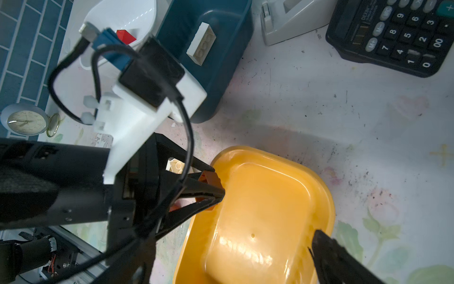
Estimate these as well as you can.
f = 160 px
**Question:** If the gripper moves 5.5 cm forward, will its fingertips overshoot the yellow tub located at column 248, row 241?
**Answer:** no

**Question:** Which lateral direction increases the gripper's distance from the yellow tub located at column 248, row 241?
**Answer:** left

**Question:** Moving the black desk calculator located at column 398, row 34 toward the yellow tub located at column 248, row 241: is that a move to the left or to the right in this view?
**Answer:** left

**Question:** Should the black desk calculator located at column 398, row 34 go down or up in the frame in order to reach the yellow tub located at column 248, row 241?
**Answer:** down

